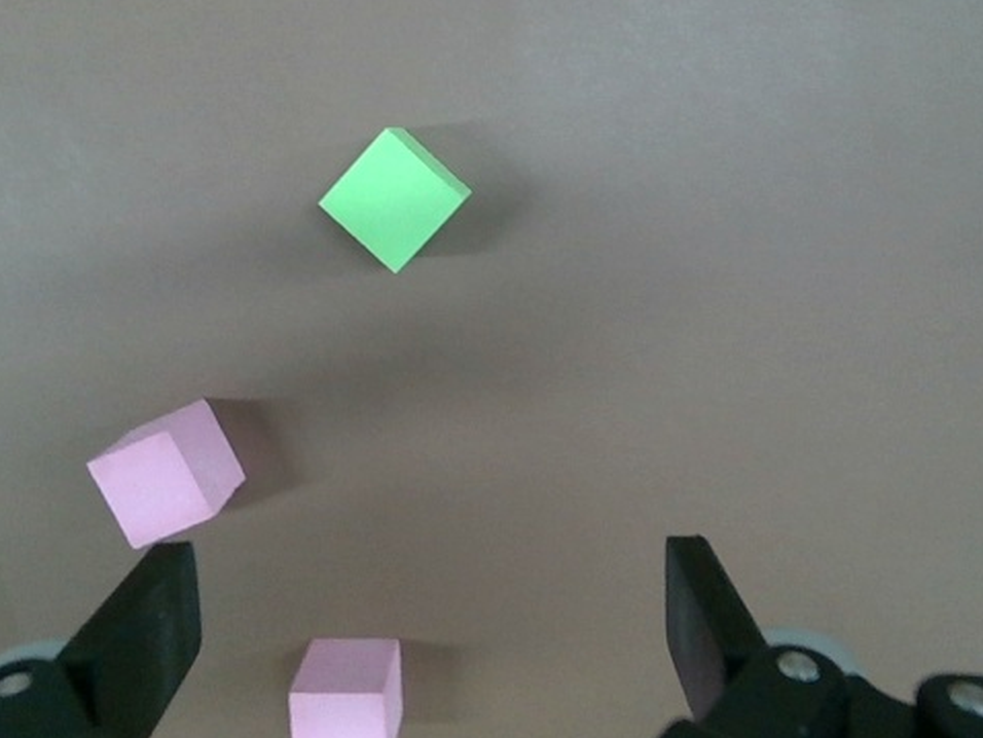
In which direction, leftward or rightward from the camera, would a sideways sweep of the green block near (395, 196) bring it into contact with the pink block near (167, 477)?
Leftward.
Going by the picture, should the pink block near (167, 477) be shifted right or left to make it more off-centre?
Left.
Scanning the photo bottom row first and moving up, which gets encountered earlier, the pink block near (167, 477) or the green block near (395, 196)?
The pink block.
